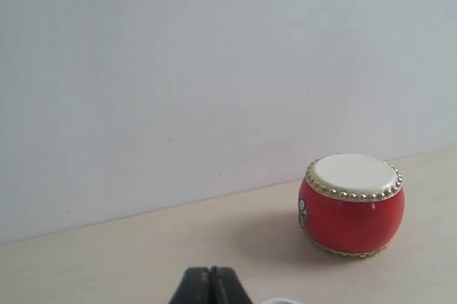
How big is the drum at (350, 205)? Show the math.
Physical size ~ 14.5 cm
Edge pixels: (344, 255), (357, 155)
Apparent size = sqrt((357 - 344)**2 + (255 - 155)**2) = 101 px
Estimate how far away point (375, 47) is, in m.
0.69
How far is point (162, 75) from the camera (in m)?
0.60
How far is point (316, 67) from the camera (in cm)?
67.0
